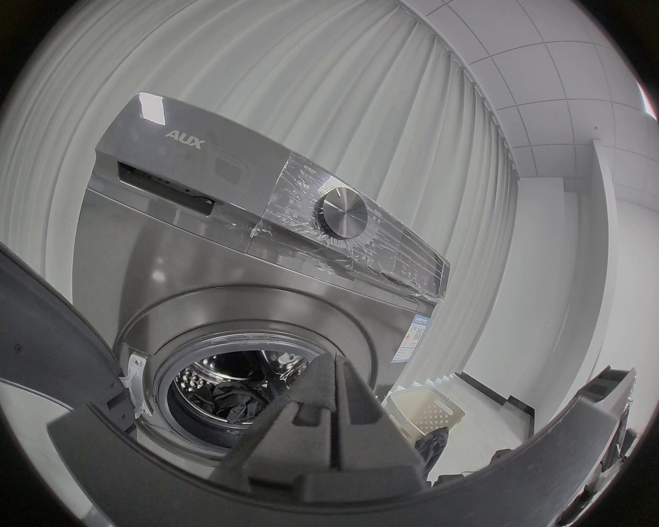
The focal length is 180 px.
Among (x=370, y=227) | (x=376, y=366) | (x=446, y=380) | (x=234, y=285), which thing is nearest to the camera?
(x=234, y=285)

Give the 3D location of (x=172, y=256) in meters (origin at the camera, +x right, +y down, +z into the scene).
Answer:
(-0.157, -0.006, 0.143)

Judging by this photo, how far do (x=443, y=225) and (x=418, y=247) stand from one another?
33.96 inches

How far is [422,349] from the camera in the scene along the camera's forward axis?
1.10 m

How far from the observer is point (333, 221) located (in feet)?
0.61

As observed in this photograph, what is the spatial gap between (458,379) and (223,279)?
8.944 ft

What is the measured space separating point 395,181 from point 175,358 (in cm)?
90.6

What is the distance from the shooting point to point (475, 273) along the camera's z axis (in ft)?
4.12

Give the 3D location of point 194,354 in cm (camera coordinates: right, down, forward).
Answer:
(-16.4, 11.3, 17.2)

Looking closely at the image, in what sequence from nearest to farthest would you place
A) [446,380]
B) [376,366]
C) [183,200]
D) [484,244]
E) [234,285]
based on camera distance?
[183,200] → [234,285] → [376,366] → [484,244] → [446,380]

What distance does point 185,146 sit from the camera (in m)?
0.12

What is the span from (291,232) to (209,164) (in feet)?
0.35

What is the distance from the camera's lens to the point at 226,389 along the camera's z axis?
1.247 feet

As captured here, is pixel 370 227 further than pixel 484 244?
No

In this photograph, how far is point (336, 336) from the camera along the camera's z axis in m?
0.26

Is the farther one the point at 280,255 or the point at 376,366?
the point at 376,366

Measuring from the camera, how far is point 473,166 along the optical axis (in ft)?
3.32

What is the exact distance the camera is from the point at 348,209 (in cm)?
19.6

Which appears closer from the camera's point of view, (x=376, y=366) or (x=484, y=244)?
(x=376, y=366)

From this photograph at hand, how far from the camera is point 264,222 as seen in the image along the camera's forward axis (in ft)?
0.55

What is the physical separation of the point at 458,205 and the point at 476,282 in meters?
0.81

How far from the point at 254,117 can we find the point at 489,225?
74.04 inches

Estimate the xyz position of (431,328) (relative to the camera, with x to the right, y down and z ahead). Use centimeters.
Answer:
(71.4, 45.9, 109.3)
